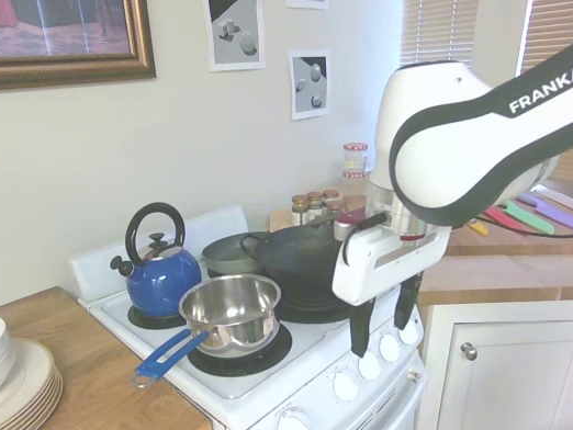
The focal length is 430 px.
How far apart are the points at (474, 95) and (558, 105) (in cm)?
13.5
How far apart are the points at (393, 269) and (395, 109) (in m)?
0.185
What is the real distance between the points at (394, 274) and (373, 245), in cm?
7.4
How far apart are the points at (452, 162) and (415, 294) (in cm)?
30.0
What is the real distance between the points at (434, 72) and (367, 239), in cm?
17.8
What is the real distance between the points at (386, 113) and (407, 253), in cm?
17.2
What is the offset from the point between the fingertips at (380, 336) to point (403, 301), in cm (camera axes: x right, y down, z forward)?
3.3, -4.8, 0.5
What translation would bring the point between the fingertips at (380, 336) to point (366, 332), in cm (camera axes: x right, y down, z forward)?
-3.4, -1.5, -5.2
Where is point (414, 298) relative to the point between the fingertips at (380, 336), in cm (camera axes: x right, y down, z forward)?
4.8, -5.1, 0.1
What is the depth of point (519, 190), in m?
0.381
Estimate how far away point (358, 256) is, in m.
0.470
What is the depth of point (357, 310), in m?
0.540
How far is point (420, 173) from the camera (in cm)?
35.4
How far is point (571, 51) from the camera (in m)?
0.283
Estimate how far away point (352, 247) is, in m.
0.474
